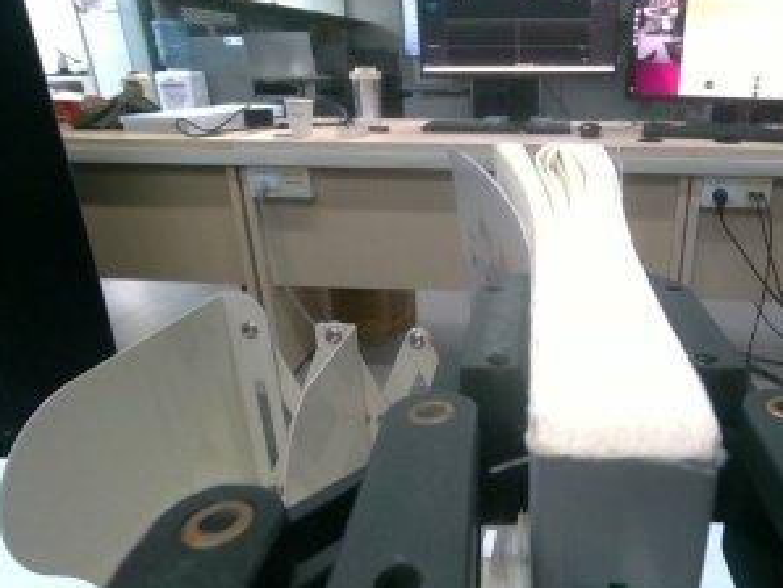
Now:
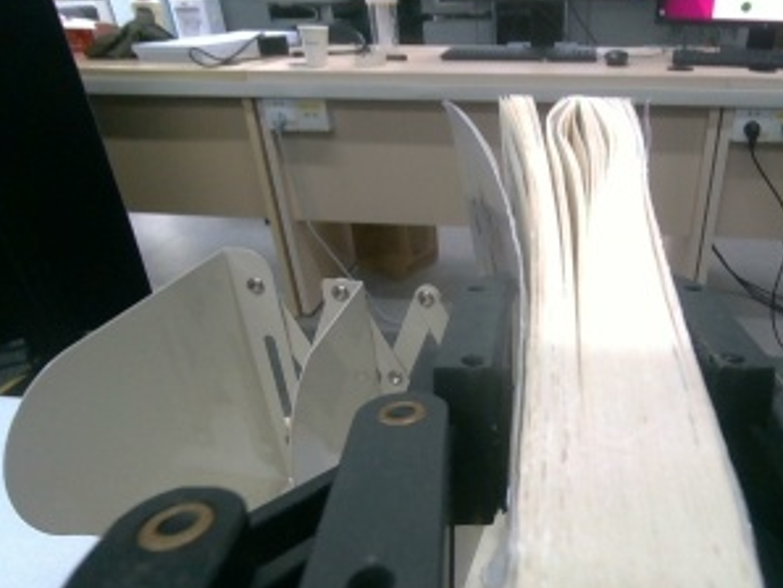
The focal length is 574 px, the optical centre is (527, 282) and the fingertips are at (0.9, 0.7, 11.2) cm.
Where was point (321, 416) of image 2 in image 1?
[310, 464]
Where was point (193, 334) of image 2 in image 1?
[182, 379]
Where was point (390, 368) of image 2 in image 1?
[379, 411]
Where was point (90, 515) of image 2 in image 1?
[81, 556]
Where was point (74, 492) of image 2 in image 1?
[65, 533]
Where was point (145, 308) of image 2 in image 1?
[134, 353]
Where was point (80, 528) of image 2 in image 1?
[70, 568]
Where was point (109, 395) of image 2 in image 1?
[100, 435]
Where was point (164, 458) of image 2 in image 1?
[149, 505]
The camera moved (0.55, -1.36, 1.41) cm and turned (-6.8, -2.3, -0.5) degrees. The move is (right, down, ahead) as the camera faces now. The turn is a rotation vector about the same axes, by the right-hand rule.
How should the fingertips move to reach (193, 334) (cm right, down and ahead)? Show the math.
In image 1: (182, 379)
Lens distortion: small
Corrected for the turn = (182, 379) rotated by (6.8, 2.3, 0.5) degrees = (216, 306)
Disparity in y = 306 - 334 = -28 px
Pixels from centre = 306 - 282 = 24 px
Depth = (focal length * move down - pixels from centre * move ahead) / disparity = (574 * (-1.36) - 24 * 1.41) / (-28) = (-780.64 - 33.84) / (-28) = -814.48 / (-28) = 29.1 cm
Right of the camera: about -17.1 cm
Down from the camera: about 2.7 cm
From the fingertips = (right, down, depth) - fingertips = (-17.1, 2.7, 29.1) - (0.9, 0.7, 11.2) = (-18.0, 2.0, 17.9) cm
If I closed now, would that point be between the fingertips? no
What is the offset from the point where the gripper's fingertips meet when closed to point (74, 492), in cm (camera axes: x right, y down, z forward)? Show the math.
In image 1: (65, 533)
Lens distortion: small
Corrected for the turn = (65, 533) rotated by (6.8, 2.3, 0.5) degrees = (118, 446)
Disparity in y = 446 - 492 = -46 px
Pixels from centre = 446 - 282 = 164 px
Depth = (focal length * move down - pixels from centre * move ahead) / disparity = (574 * (-1.36) - 164 * 1.41) / (-46) = (-780.64 - 231.24) / (-46) = -1011.88 / (-46) = 22.0 cm
Right of the camera: about -17.6 cm
Down from the camera: about 8.2 cm
From the fingertips = (right, down, depth) - fingertips = (-17.6, 8.2, 22.0) - (0.9, 0.7, 11.2) = (-18.5, 7.5, 10.8) cm
If I closed now, would that point be between the fingertips? no
